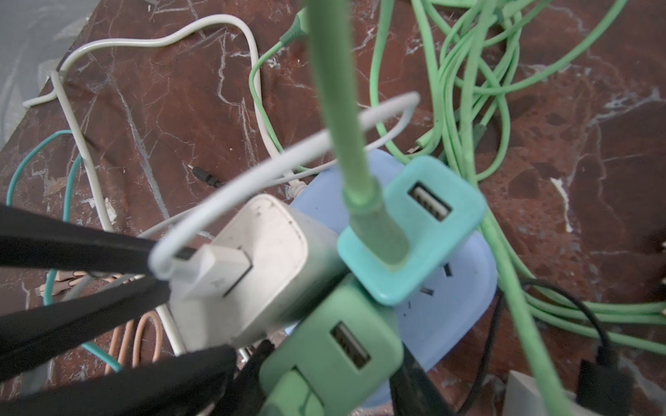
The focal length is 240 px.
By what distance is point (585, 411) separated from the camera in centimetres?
9.6

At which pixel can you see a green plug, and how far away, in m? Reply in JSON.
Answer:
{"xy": [339, 353], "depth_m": 0.070}

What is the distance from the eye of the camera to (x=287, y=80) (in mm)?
194

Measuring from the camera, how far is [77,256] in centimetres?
6.2

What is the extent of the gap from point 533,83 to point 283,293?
0.569ft

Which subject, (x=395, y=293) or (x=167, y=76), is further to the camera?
(x=167, y=76)

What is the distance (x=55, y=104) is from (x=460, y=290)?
0.446m

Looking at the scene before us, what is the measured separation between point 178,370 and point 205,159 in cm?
17.8

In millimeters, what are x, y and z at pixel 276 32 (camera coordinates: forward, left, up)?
(208, 48, 139)

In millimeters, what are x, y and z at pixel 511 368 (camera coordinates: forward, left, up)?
(119, -86, -73)

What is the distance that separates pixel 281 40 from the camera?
0.629 ft

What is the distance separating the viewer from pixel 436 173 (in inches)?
2.87

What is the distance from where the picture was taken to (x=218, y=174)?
193 mm

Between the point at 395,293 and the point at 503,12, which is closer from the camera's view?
the point at 395,293

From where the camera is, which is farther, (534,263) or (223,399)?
(534,263)

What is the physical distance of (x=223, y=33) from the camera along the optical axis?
227 mm

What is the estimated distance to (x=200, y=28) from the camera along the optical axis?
23.7 cm

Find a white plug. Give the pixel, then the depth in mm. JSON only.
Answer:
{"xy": [267, 255], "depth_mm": 67}

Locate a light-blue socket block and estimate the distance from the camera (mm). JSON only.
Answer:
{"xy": [458, 293], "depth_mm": 99}

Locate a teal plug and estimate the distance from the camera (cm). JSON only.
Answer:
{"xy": [433, 225], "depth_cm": 6.9}

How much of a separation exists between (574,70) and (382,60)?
0.109 metres
